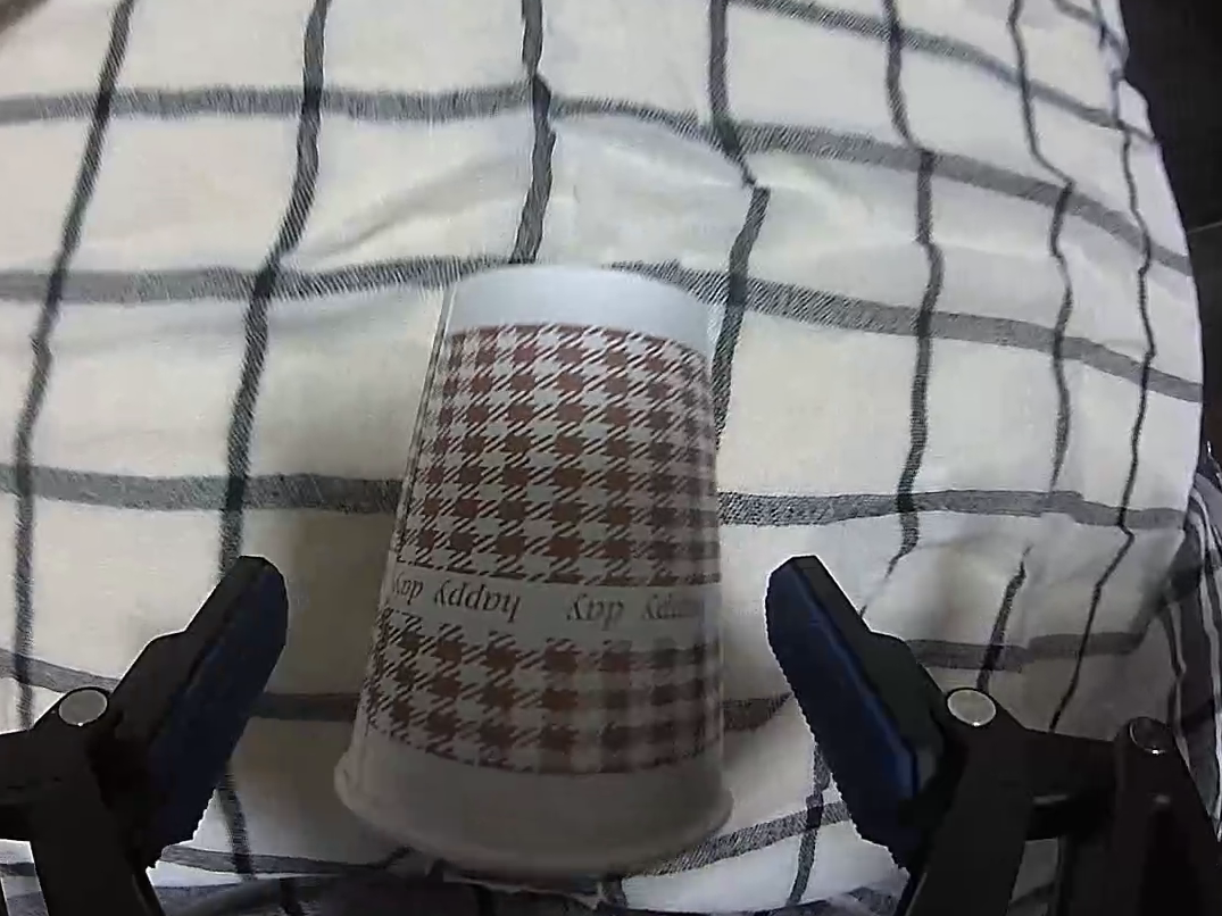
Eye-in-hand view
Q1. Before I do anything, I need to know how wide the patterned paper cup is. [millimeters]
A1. I'd estimate 54 mm.

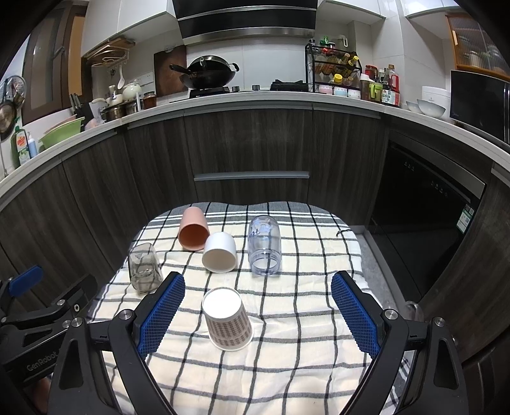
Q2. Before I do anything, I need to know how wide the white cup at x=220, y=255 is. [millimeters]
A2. I'd estimate 62 mm.

